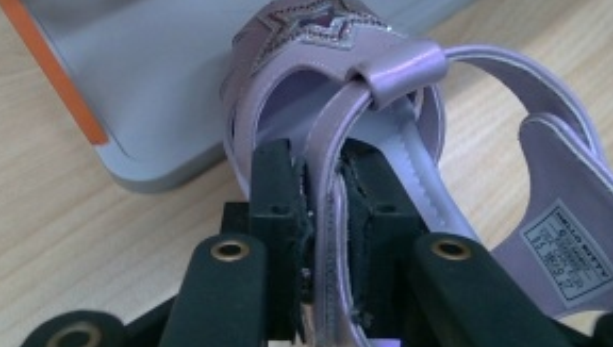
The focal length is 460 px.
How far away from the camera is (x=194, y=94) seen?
0.683ft

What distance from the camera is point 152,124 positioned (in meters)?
0.20

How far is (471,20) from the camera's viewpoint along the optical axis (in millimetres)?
250

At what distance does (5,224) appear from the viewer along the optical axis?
18.4cm

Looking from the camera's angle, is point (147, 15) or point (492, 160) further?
point (147, 15)

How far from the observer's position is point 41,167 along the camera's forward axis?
19.7cm

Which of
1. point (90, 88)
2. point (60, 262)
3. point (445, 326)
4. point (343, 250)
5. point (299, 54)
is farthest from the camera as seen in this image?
point (90, 88)

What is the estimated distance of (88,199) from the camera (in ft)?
0.63

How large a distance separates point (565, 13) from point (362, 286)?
0.24 meters

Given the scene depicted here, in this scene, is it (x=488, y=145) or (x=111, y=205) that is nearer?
(x=111, y=205)

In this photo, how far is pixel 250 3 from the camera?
238 millimetres

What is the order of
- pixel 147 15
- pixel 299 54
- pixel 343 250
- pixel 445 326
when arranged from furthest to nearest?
pixel 147 15 > pixel 299 54 > pixel 343 250 > pixel 445 326

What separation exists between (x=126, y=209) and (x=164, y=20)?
103 mm

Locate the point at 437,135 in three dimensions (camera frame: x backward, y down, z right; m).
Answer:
(-0.139, -0.011, 0.038)

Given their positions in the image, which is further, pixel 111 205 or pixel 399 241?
pixel 111 205

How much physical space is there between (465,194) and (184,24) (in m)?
0.16

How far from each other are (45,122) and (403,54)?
189 millimetres

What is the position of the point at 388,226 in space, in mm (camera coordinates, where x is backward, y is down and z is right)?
(-75, 8, 13)

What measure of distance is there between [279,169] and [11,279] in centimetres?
14.6

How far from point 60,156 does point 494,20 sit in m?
0.23

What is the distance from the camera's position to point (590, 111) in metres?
0.22

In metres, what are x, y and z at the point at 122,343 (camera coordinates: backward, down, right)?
(-0.054, 0.020, -0.022)

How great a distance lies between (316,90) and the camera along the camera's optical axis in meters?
0.14
